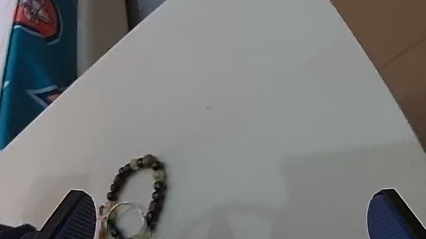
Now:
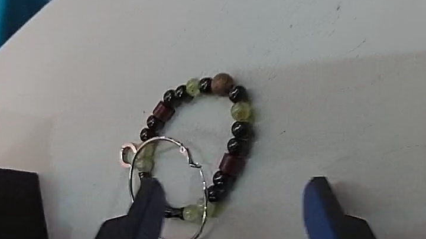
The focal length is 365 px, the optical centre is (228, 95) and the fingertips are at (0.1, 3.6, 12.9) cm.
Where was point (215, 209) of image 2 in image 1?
[151, 237]
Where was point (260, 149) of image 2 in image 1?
[170, 196]
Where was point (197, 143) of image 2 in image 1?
[139, 200]
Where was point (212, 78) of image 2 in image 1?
[143, 157]
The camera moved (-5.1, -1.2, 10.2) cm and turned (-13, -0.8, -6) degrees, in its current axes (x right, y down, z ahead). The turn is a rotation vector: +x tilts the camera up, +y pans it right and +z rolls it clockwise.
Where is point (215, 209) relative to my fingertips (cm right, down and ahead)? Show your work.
Match in image 1: (151, 237)
Lens distortion: too large to triangulate
Depth by eye: about 14.6 cm
Right of the camera: about -0.5 cm
Down from the camera: about 4.8 cm
Offset = (right, down, depth) - fingertips = (-0.5, 4.8, 14.6) - (0.1, 3.6, 12.9) = (-0.6, 1.2, 1.7) cm
Between the fingers? maybe
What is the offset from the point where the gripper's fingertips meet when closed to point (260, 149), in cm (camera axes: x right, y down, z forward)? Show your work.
Match in image 1: (170, 196)
Lens distortion: small
Without the rotation = (170, 196) rotated by (13, 0.8, 6) degrees = (171, 105)
Shift in x = 171 - 260 = -89 px
Pixels from centre = 171 - 228 = -57 px
Depth = (focal length * move right - pixels from centre * move ahead) / shift = (365 * (-5.1) - (-57) * 10.2) / (-89) = (-1861.5 - (-581.4)) / (-89) = -1280.1 / (-89) = 14.4 cm
Right of the camera = (x - centre x) * depth / focal length = (260 - 228) * 14.4 / 365 = 1.3 cm
Down from the camera = (y - centre y) * depth / focal length = (149 - 95) * 14.4 / 365 = 2.1 cm
Offset = (right, down, depth) - fingertips = (1.3, 2.1, 14.4) - (0.1, 3.6, 12.9) = (1.2, -1.5, 1.5) cm
Between the fingers? no
